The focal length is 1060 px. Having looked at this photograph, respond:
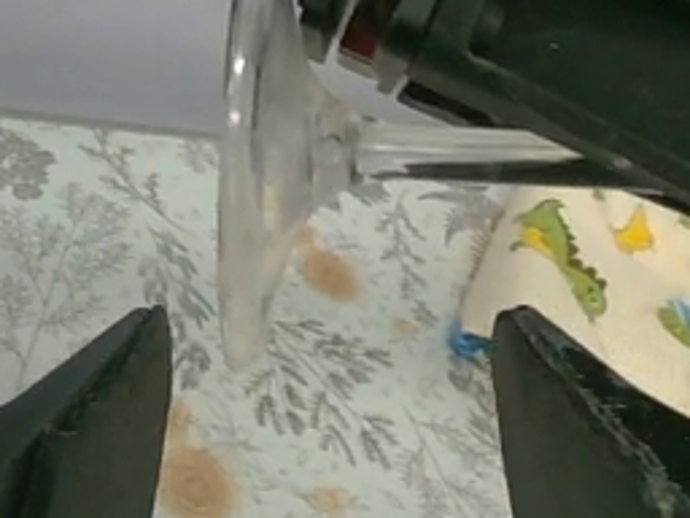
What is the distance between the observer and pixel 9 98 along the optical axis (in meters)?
0.659

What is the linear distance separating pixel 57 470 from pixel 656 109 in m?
0.094

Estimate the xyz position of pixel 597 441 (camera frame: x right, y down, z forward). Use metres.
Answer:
(0.023, 0.016, 0.096)

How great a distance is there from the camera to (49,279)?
526 mm

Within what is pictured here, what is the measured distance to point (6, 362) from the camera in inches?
18.89

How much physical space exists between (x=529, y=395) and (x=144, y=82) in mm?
602

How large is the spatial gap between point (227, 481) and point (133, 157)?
0.219 metres

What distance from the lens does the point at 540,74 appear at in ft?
0.462

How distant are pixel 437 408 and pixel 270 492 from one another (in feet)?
0.419

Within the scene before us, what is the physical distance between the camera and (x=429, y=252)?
686mm

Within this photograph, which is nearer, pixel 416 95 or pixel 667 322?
pixel 416 95

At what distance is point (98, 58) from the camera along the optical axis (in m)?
0.659

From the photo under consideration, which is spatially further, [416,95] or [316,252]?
[316,252]

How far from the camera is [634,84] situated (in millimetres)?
143

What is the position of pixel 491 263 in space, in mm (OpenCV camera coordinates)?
(89, 2, 643)

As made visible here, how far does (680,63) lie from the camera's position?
0.471 ft

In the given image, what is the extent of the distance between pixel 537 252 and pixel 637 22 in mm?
494

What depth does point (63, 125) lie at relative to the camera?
61.4 cm

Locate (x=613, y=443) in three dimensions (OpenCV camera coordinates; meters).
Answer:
(0.024, 0.016, 0.095)

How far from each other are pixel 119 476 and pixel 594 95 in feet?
0.258
